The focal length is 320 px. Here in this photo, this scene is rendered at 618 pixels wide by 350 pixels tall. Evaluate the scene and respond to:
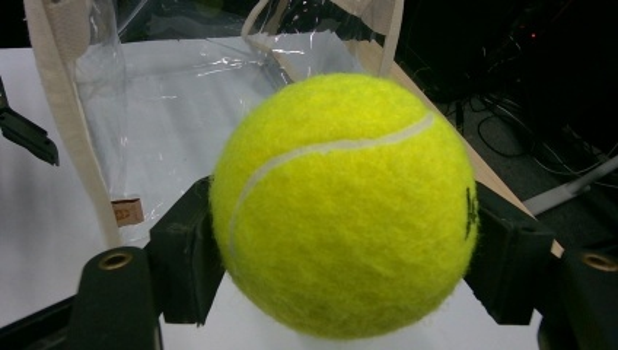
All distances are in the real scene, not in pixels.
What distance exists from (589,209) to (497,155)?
17.16 inches

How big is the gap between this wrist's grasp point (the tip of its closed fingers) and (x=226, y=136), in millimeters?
255

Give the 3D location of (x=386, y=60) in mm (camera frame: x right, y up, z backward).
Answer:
(66, 96, -265)

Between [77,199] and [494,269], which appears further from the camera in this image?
[77,199]

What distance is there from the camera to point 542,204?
1.31 m

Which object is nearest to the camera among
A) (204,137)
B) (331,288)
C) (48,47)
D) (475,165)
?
(331,288)

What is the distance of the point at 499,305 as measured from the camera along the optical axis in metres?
0.07

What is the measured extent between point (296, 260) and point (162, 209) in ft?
0.82

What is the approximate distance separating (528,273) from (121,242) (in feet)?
0.86

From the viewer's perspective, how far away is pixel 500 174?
54.82 inches

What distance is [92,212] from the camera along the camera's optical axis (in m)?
0.26

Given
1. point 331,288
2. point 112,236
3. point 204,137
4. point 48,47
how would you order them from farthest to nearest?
point 204,137 > point 112,236 > point 48,47 > point 331,288

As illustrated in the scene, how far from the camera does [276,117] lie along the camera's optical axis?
0.07m

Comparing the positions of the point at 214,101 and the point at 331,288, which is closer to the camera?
the point at 331,288

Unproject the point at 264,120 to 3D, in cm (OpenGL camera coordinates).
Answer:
(-0.9, 1.1, -6.6)

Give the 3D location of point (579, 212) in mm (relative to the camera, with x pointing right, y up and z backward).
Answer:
(1165, -163, -1352)

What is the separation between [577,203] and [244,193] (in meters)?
1.78

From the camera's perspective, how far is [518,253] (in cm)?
6.8

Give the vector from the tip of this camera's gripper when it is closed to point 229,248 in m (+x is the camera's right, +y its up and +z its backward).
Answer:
(-0.026, -0.010, 0.043)

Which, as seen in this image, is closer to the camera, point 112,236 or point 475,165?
point 112,236

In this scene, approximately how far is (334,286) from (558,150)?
1933 mm

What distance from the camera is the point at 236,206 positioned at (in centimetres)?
6.5

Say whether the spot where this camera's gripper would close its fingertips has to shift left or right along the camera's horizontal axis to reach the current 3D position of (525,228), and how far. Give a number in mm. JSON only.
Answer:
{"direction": "right", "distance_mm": 39}

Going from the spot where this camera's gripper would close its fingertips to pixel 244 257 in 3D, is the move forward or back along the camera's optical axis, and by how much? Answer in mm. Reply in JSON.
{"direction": "back", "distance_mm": 46}

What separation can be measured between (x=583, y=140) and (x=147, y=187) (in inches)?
77.28

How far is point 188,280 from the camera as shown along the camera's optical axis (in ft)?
0.23

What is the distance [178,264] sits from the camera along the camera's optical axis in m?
0.07
